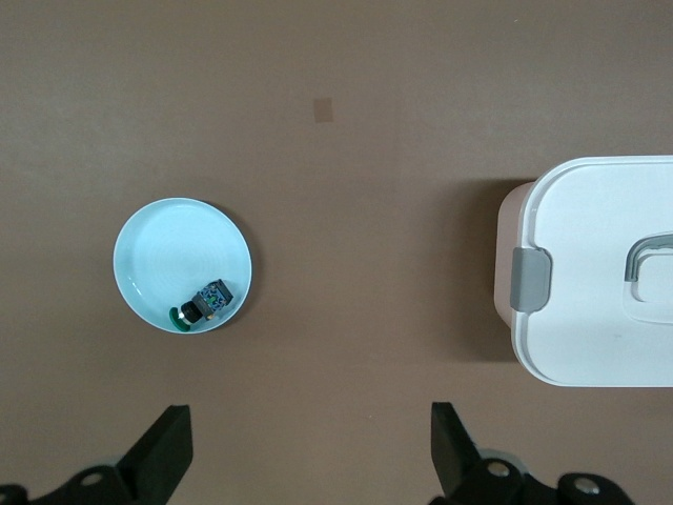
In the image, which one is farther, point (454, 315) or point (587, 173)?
point (454, 315)

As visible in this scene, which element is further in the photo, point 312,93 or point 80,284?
point 80,284

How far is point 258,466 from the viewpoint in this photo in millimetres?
614

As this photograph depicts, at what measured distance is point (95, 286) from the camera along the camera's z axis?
0.57m

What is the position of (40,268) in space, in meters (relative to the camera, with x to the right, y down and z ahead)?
(-0.419, 0.016, 0.566)

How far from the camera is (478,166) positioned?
535 millimetres

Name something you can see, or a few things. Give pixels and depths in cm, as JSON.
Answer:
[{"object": "light blue plate", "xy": [169, 254], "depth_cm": 55.7}, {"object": "box", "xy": [599, 274], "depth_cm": 40.5}]

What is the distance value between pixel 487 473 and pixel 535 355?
1.176 ft

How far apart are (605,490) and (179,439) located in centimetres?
12.5

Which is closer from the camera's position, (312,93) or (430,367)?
(312,93)

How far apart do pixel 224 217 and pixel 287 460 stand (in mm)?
374

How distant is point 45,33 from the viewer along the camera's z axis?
0.51m

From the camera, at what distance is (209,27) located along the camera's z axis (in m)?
0.51

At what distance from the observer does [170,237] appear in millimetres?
553

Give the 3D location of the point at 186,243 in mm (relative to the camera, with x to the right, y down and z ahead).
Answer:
(-209, -18, 554)

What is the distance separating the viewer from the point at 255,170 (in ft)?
1.77

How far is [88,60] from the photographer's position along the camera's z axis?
0.52 metres

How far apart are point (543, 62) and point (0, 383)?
875 mm
